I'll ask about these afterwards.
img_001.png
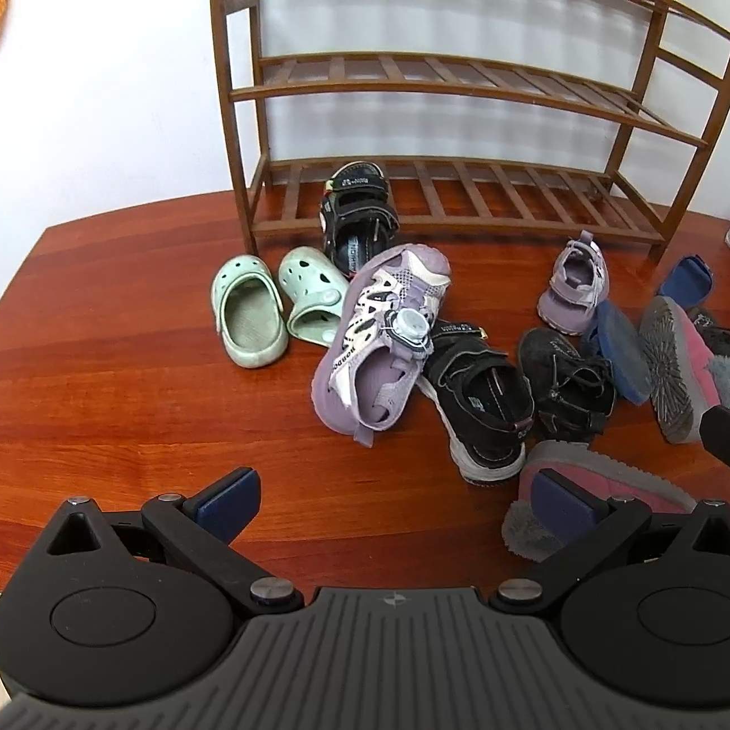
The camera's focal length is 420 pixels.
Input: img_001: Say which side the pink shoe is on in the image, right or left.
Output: right
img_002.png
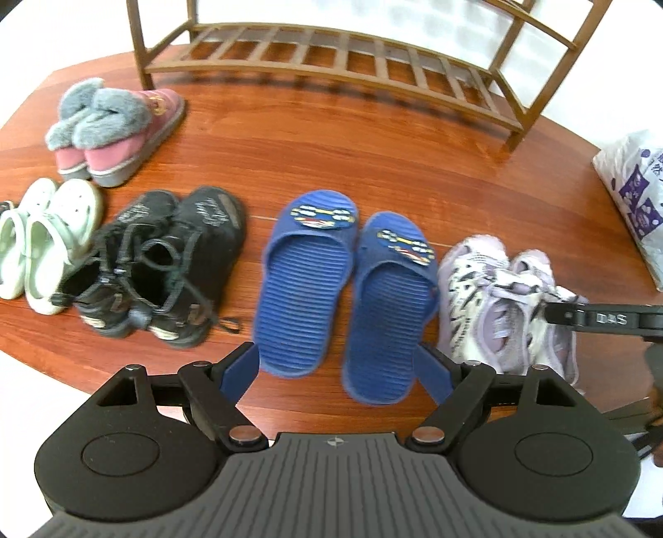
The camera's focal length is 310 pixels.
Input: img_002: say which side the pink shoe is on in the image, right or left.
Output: left
